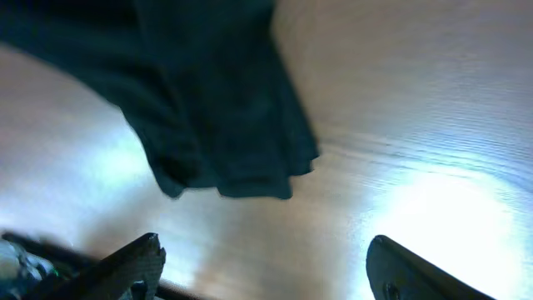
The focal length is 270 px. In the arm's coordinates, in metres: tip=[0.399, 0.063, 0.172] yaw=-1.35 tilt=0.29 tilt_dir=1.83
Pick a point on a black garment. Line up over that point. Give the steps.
Black garment: pixel (216, 108)
Spot straight below the gripper: (320, 107)
Offset right in the picture ≈ -0.104 m
Offset up in the picture ≈ -0.008 m
Picture right, in the arm's axes = (cos(yaw), sin(yaw)) = (cos(-1.35), sin(-1.35)) = (0.219, -0.976)
Picture up, in the arm's axes = (-sin(yaw), cos(yaw)) = (0.976, 0.219)
Move = offset right × picture right + offset up × picture up = -0.104 × (0.219, -0.976) + (-0.008) × (0.976, 0.219) = (-0.031, 0.100) m
Target = tip + move = (0.399, 0.063) + (-0.031, 0.100) = (0.368, 0.163) m
Length of the move = √((-0.031)² + 0.100²) = 0.105 m
Lined up to begin with (within 0.02 m)? 0.105 ≥ 0.02, so no
